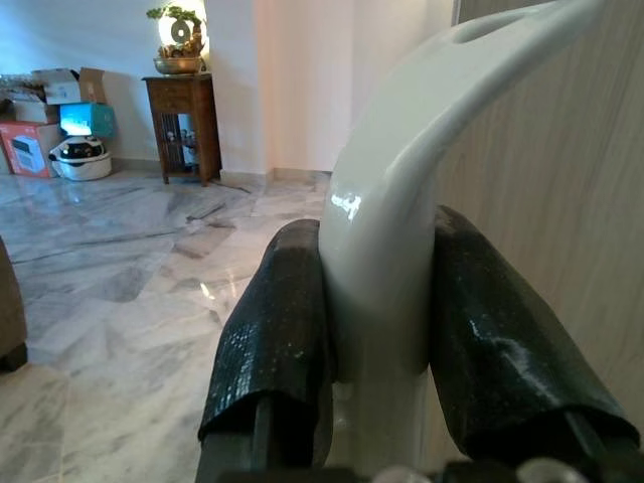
What's the distance from my viewpoint to the spot at column 488, row 181?
A) 20.4 centimetres
B) 28.6 centimetres
C) 56.0 centimetres
D) 40.0 centimetres
Answer: C
From where this photo was taken, how far away is the white dustpan handle @ column 401, row 222?
A) 3.6 centimetres
B) 2.0 centimetres
C) 1.2 centimetres
D) 6.2 centimetres
Answer: D
please estimate depth for the spot at column 356, row 206
A) 6.6 centimetres
B) 9.2 centimetres
C) 4.7 centimetres
Answer: A
camera to the spot at column 601, row 85 distance pls
A) 30.6 centimetres
B) 12.8 centimetres
C) 19.8 centimetres
D) 47.4 centimetres
Answer: D
What's the depth to the spot at column 99, row 419?
A) 61.4 centimetres
B) 171.4 centimetres
C) 102.6 centimetres
Answer: C
